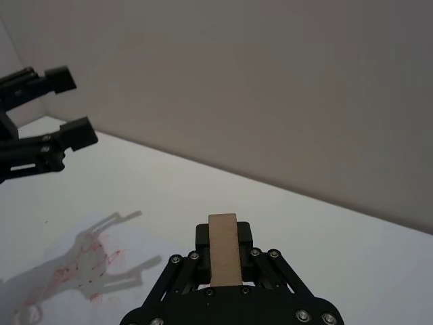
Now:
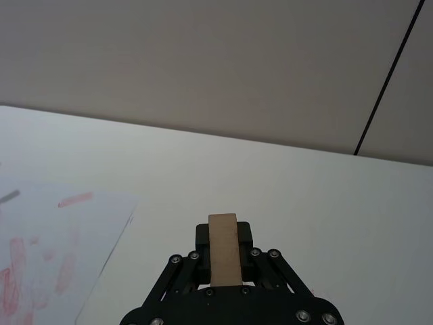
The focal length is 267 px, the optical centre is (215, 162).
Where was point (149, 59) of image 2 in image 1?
[323, 122]
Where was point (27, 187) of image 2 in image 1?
[165, 251]
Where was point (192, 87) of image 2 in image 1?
[374, 159]
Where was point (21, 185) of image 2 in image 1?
[160, 246]
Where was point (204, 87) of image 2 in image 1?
[393, 162]
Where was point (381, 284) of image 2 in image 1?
out of view
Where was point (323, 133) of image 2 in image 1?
out of view
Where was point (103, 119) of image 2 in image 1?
[241, 174]
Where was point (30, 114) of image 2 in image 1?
[168, 157]
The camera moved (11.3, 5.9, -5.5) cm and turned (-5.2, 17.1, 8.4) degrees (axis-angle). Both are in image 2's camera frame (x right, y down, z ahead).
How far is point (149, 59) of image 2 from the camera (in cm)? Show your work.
Same point in image 1: (323, 122)
Lens distortion: small
Without the rotation = (323, 122) rotated by (5.2, -17.1, -8.4) degrees = (231, 91)
Parallax in x = 231 - 149 = 82 px
Pixels from centre = 231 - 215 = 16 px
Depth = (focal length × move right - pixels from centre × move ahead) / parallax = (267 × 11.3 - 16 × (-5.5)) / 82 = (3017.1 - (-88)) / 82 = 3105.1 / 82 = 37.9 cm
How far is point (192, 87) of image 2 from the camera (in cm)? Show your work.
Same point in image 1: (374, 159)
Lens distortion: small
Without the rotation = (374, 159) rotated by (5.2, -17.1, -8.4) degrees = (277, 121)
Parallax in x = 277 - 192 = 85 px
Pixels from centre = 277 - 215 = 62 px
Depth = (focal length × move right - pixels from centre × move ahead) / parallax = (267 × 11.3 - 62 × (-5.5)) / 85 = (3017.1 - (-341)) / 85 = 3358.1 / 85 = 39.5 cm
